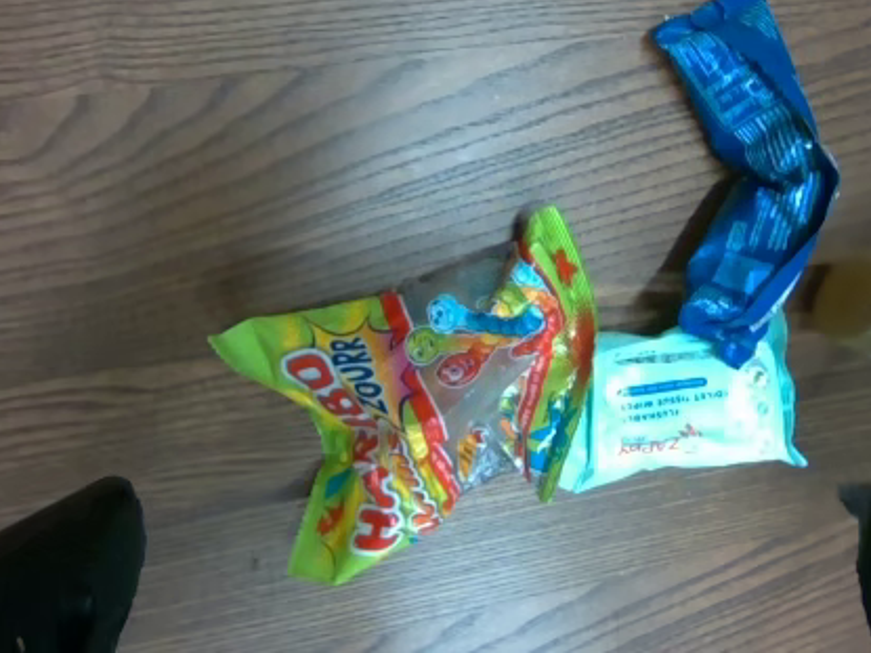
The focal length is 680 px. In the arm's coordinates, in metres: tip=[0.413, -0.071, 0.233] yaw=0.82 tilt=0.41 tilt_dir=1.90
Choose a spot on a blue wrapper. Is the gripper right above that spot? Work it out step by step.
Blue wrapper: pixel (725, 45)
Going straight down, the gripper lands at: (395, 307)
Error right in the image ≈ 0.153 m
Error up in the image ≈ 0.121 m
Image right, in the arm's axes = (cos(yaw), sin(yaw)) = (cos(0.82), sin(0.82)) = (0.682, 0.731)
Image up, in the arm's axes = (-sin(yaw), cos(yaw)) = (-0.731, 0.682)
Move = error right * image right + error up * image up = 0.153 * (0.682, 0.731) + 0.121 * (-0.731, 0.682) = (0.016, 0.194) m
Target = tip + move = (0.413, -0.071) + (0.016, 0.194) = (0.429, 0.123) m
Distance to move = sqrt(0.016^2 + 0.194^2) = 0.195 m
Lined up (within 0.02 m)? 0.195 >= 0.02, so no
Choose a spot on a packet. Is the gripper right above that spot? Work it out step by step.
Packet: pixel (683, 412)
Going straight down, the gripper lands at: (395, 307)
Error right in the image ≈ 0.139 m
Error up in the image ≈ -0.054 m
Image right, in the arm's axes = (cos(yaw), sin(yaw)) = (cos(0.82), sin(0.82)) = (0.682, 0.731)
Image up, in the arm's axes = (-sin(yaw), cos(yaw)) = (-0.731, 0.682)
Move = error right * image right + error up * image up = 0.139 * (0.682, 0.731) + (-0.054) * (-0.731, 0.682) = (0.134, 0.065) m
Target = tip + move = (0.413, -0.071) + (0.134, 0.065) = (0.547, -0.006) m
Distance to move = sqrt(0.134^2 + 0.065^2) = 0.149 m
Lined up (within 0.02 m)? 0.149 >= 0.02, so no
